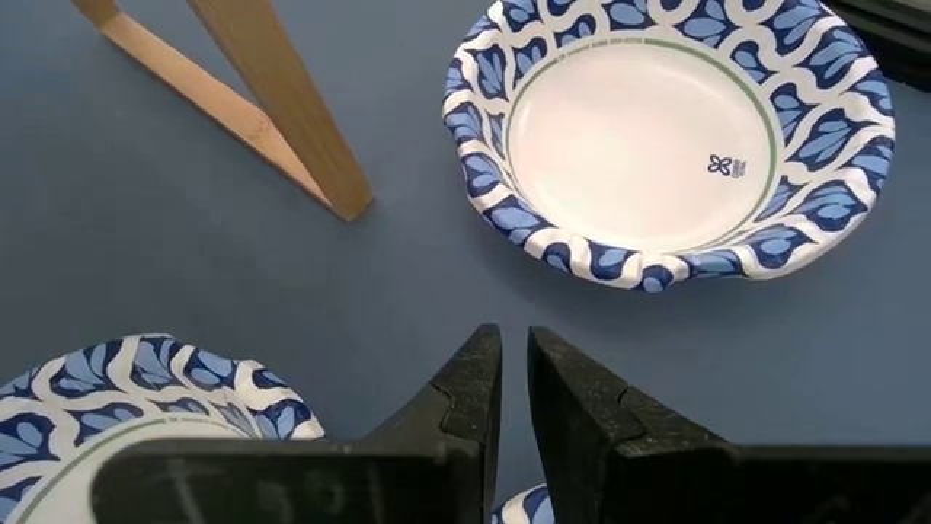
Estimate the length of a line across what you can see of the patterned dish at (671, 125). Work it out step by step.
Physical size ≈ 17.2 cm
Edge pixels: (457, 145), (893, 145)
Size in pixels = 893 - 457 = 436 px
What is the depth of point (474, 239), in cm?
23.3
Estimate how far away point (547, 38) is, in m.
0.247
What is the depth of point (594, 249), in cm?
17.7
